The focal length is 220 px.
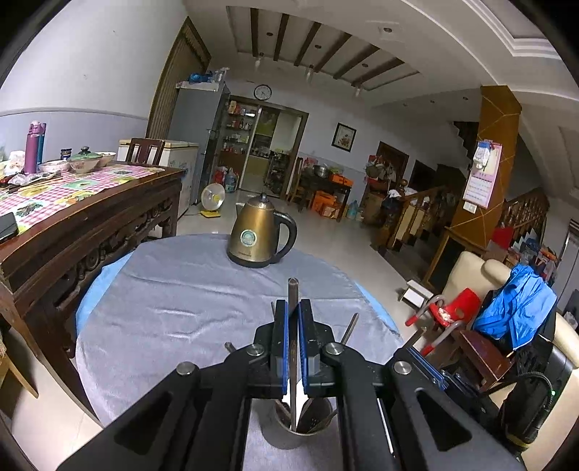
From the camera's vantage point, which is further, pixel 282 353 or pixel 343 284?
pixel 343 284

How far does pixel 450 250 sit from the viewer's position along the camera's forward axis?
1960 mm

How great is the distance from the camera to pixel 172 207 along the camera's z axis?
98.3 centimetres

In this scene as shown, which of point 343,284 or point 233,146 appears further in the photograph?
point 233,146

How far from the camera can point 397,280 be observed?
2.533 meters

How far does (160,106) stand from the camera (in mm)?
2002

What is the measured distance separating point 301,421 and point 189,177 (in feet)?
9.012

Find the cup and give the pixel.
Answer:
(302,431)

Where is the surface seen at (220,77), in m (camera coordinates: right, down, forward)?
(-0.941, -2.347, 2.276)

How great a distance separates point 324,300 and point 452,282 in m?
1.677

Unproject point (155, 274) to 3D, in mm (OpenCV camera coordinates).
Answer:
(-373, 71, 537)

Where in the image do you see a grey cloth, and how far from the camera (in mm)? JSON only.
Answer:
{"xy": [188, 300], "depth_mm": 496}

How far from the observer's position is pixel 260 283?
658mm

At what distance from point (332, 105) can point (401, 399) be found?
526.2cm

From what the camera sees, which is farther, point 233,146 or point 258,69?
point 233,146

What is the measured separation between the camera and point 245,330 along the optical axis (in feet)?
1.550

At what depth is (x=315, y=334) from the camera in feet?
0.303

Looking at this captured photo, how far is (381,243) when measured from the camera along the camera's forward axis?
3.384m

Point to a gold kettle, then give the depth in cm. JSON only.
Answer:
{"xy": [259, 236], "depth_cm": 70.0}

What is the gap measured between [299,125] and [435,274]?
4.070 metres
